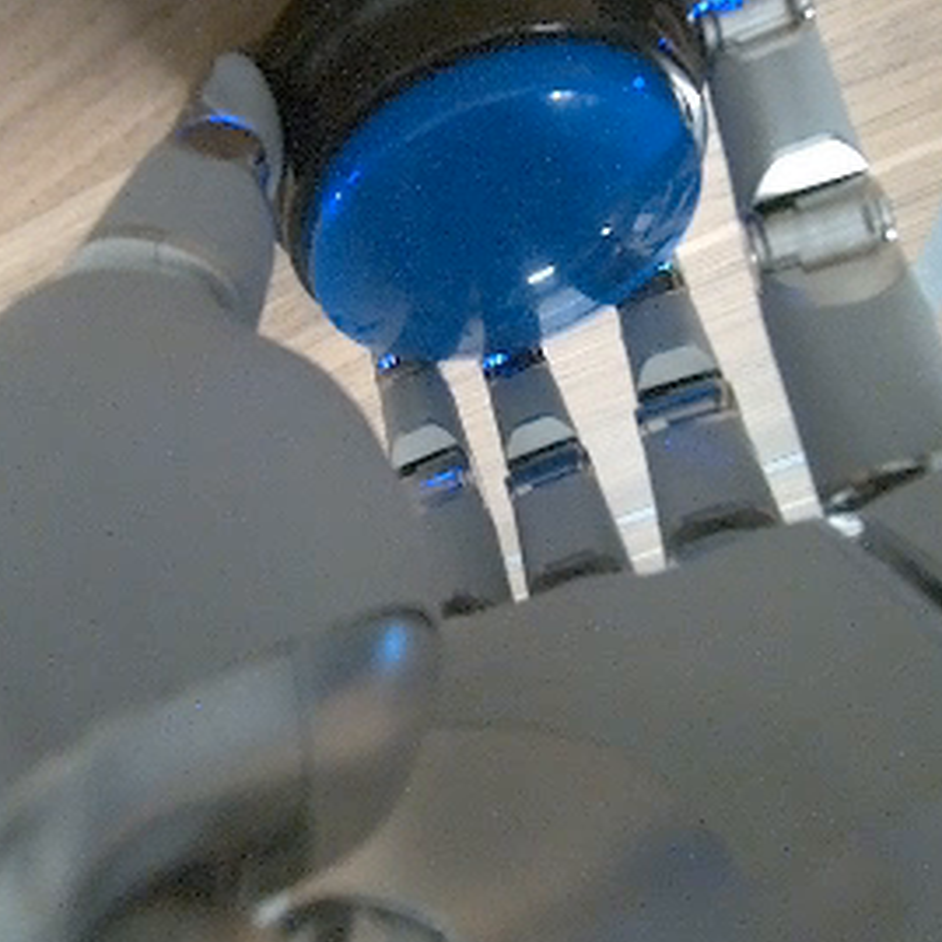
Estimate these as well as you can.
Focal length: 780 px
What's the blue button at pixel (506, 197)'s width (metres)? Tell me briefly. Width-wise, the blue button at pixel (506, 197) comes in at 0.063 meters.
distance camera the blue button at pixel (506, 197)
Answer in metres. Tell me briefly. The blue button at pixel (506, 197) has a depth from the camera of 0.123 meters.
